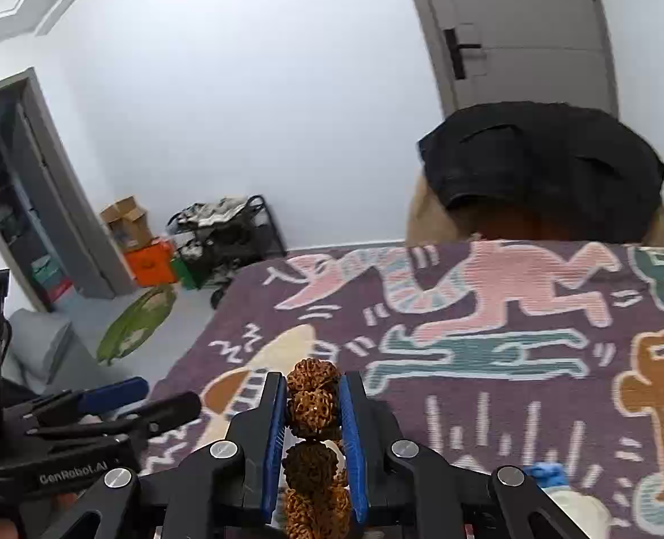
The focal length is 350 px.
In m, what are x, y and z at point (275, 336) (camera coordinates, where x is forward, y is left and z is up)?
(0.429, 0.071, -0.084)

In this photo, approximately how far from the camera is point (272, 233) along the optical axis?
78.81 inches

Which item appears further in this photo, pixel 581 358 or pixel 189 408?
pixel 581 358

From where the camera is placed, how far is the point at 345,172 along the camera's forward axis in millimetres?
1739

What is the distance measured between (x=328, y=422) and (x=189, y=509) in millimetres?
62

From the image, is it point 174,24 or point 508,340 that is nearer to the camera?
point 508,340

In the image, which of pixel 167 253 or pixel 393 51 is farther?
pixel 167 253

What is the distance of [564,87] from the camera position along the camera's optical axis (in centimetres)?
115.2

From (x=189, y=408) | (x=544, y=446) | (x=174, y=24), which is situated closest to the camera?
(x=189, y=408)

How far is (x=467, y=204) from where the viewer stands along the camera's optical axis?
0.575 m

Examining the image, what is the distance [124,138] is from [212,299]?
1.277 metres

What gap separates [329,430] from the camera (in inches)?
4.35

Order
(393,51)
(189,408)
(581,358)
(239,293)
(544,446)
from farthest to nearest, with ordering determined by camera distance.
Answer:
(393,51) → (239,293) → (581,358) → (544,446) → (189,408)

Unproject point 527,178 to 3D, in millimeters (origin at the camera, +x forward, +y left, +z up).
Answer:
(530, -342, 163)

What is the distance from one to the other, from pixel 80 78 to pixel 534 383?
9.209ft

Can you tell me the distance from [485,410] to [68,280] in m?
3.861

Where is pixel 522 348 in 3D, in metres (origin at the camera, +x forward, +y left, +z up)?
(0.309, -0.193, -0.075)

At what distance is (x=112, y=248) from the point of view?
7.581ft

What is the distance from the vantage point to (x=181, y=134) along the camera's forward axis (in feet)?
6.007

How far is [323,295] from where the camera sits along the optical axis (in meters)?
0.477

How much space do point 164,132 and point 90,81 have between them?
2.547ft

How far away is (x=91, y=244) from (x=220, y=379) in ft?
8.666

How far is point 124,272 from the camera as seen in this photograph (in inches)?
95.70
